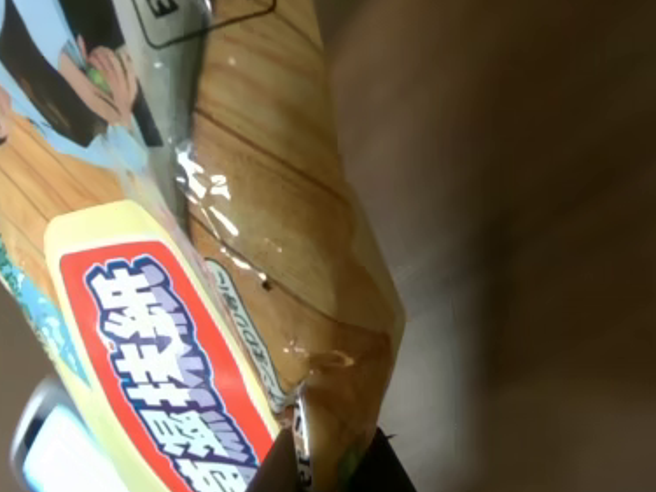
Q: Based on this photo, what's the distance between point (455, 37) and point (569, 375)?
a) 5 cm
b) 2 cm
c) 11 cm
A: c
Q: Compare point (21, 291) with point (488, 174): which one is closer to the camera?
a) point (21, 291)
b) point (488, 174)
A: a
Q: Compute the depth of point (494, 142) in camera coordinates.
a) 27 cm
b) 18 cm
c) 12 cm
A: b
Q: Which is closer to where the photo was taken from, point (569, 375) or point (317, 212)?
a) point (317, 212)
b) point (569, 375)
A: a
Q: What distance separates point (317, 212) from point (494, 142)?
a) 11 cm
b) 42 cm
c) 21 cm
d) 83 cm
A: a
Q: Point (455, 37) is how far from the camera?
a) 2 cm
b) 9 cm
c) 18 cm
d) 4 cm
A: c
